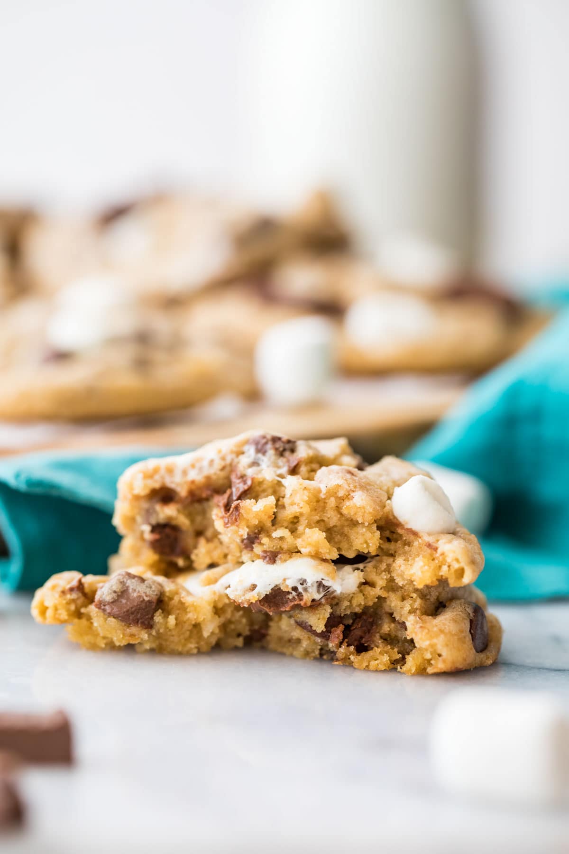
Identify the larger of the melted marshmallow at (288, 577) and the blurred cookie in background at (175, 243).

the blurred cookie in background

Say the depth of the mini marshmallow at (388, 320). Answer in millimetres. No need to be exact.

approximately 372 millimetres

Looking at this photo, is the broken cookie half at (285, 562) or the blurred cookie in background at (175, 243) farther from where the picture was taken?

the blurred cookie in background

